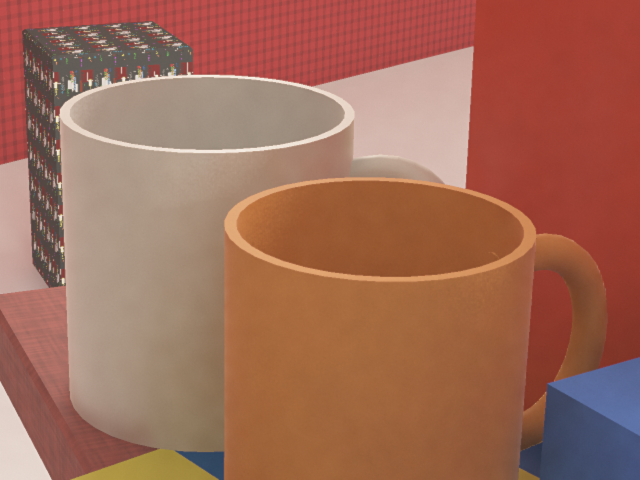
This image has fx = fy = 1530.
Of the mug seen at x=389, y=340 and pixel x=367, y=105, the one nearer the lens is the mug seen at x=389, y=340.
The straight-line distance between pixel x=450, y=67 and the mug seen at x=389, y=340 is three hundred fifty-six centimetres.
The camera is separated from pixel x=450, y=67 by three hundred eighty-seven centimetres.
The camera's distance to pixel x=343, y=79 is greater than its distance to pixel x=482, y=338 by three hundred thirty-seven centimetres.
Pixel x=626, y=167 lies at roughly forty-three centimetres from the camera.
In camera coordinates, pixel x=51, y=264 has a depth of two hundred thirty-seven centimetres.
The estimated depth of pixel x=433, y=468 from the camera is thirty-seven centimetres.
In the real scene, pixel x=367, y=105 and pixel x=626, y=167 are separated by three hundred eight centimetres, point to point.
